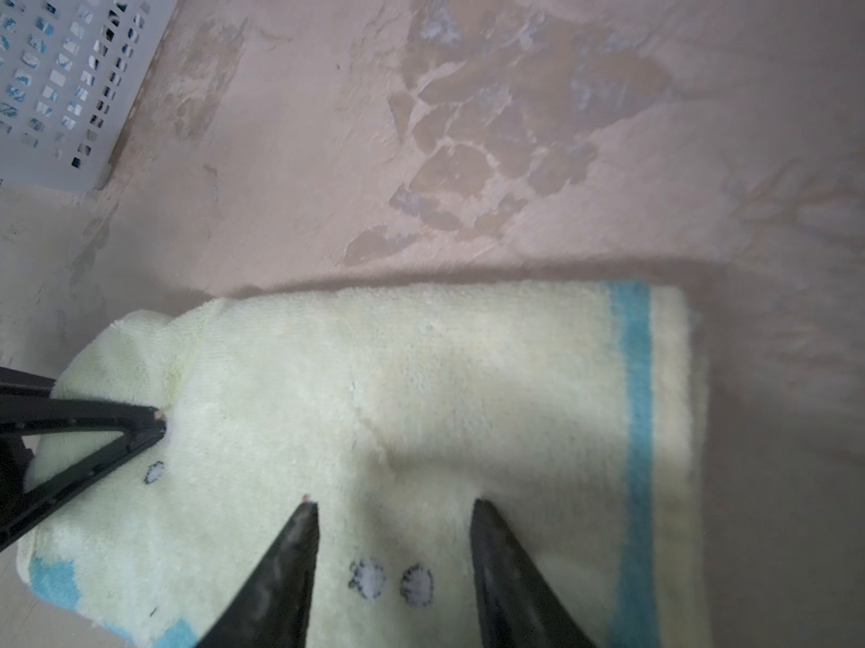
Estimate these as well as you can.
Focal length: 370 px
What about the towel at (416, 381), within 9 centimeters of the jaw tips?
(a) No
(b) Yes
(b) Yes
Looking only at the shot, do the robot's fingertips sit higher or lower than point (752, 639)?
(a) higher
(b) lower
(a) higher
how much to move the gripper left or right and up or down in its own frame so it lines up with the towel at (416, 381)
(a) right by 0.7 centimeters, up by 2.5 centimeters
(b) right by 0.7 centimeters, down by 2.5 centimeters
(a) right by 0.7 centimeters, up by 2.5 centimeters
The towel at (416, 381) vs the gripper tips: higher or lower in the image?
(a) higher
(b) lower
(a) higher
